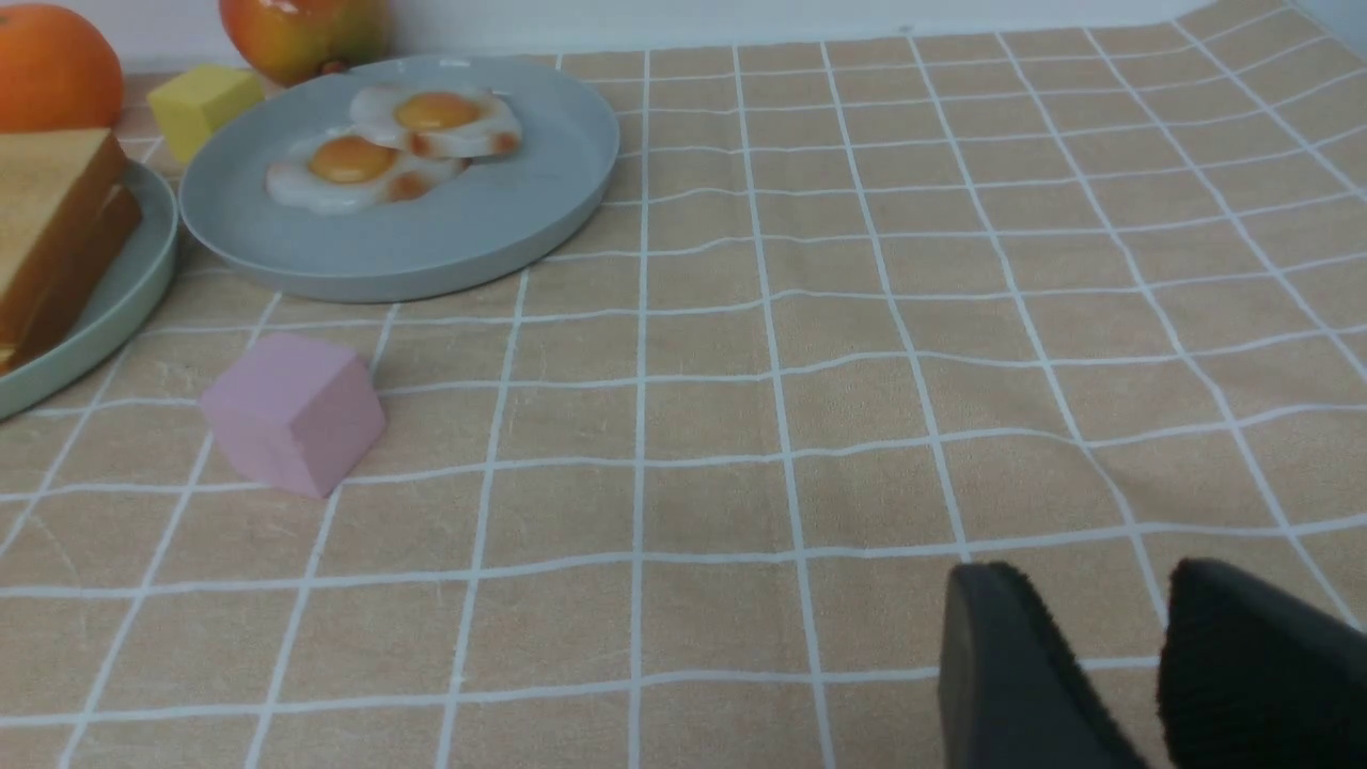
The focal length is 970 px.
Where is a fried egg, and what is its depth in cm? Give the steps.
Location: (439, 124)
Endpoints: (350, 117), (521, 126)
Size in pixels = sqrt((521 - 350)^2 + (126 - 117)^2) = 171 px
Actual size ≈ 8.0 cm
Distance from the camera = focal length * actual size / size in pixels = 970 * 8.0 / 171 = 45.4 cm
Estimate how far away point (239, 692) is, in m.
0.258
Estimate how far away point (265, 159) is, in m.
0.445
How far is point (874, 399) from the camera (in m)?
0.326
